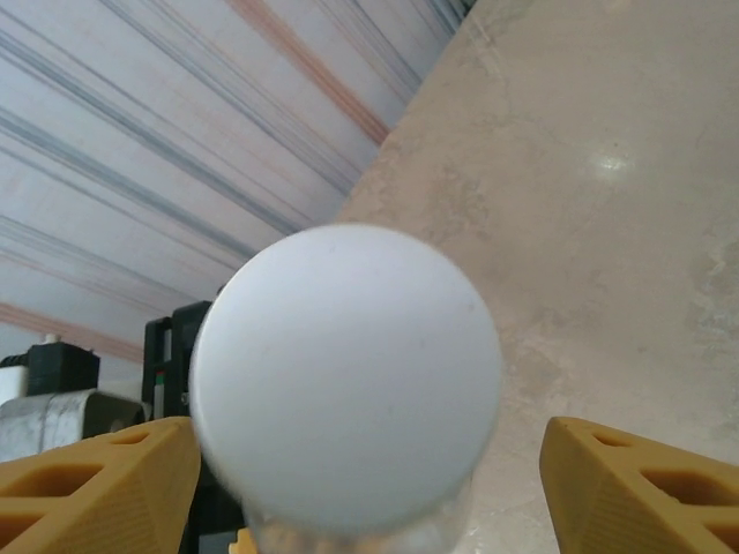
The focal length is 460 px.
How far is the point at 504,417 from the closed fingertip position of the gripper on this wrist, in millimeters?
366

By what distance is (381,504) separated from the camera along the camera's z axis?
77 mm

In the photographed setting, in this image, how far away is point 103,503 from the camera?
6.3 centimetres

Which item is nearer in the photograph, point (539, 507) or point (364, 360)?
point (364, 360)

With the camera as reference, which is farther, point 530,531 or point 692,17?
point 692,17

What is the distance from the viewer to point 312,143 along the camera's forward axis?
74.0cm

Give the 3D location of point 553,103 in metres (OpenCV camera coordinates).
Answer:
(0.222, -0.204, 0.538)

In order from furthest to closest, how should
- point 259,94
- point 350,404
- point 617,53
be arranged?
point 259,94 > point 617,53 > point 350,404

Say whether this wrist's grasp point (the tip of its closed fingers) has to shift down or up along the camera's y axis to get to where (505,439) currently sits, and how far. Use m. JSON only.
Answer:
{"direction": "down", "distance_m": 0.117}

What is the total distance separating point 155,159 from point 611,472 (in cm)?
67.3

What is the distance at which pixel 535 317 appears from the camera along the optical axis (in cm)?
44.3

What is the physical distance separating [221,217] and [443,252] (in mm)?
360

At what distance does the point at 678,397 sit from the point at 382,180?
47.2 cm

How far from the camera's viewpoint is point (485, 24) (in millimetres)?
686

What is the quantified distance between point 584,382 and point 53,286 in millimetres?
661

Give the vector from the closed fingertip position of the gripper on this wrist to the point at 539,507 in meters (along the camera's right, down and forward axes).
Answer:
(0.142, 0.158, 0.278)

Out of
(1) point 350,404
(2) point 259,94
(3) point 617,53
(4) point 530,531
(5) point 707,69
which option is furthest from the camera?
(2) point 259,94

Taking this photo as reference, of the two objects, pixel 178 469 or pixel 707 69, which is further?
pixel 707 69

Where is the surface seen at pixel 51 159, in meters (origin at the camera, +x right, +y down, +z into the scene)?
(-0.392, -0.142, 0.559)

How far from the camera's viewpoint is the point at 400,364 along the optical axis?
86mm

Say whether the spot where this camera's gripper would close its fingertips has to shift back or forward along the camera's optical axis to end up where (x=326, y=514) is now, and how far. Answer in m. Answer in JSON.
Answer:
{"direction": "back", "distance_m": 0.018}

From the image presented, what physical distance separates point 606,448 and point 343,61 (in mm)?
738

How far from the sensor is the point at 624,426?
1.172 feet

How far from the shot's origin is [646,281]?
0.391 meters

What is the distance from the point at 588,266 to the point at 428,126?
1.125 ft

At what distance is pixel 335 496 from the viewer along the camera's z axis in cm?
7.7

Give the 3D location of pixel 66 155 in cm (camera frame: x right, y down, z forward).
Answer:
(-37.7, -14.9, 56.6)
